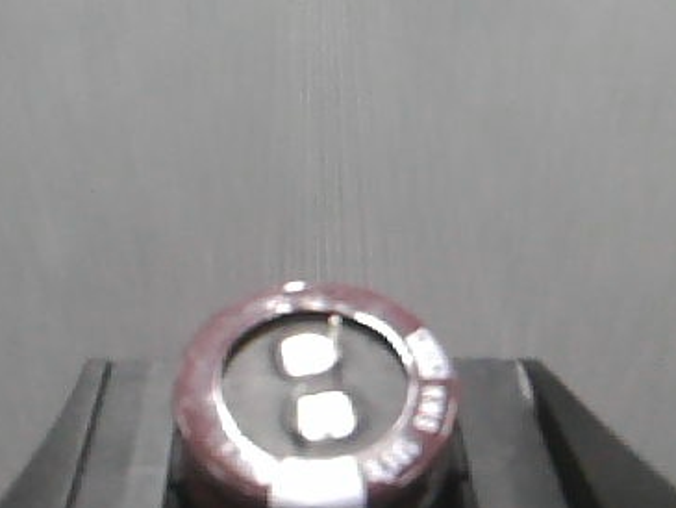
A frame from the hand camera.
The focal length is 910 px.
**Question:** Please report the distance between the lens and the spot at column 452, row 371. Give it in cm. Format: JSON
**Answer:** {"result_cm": 9.8}

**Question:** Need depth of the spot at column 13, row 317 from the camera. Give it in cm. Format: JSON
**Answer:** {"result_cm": 20.1}

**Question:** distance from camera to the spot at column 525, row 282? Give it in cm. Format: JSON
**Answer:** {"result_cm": 22.3}

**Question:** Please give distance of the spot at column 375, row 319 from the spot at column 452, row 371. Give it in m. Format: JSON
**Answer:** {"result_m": 0.010}

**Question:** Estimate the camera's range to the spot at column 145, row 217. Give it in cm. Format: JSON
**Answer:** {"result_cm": 22.8}

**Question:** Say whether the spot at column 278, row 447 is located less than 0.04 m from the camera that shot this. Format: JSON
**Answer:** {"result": false}

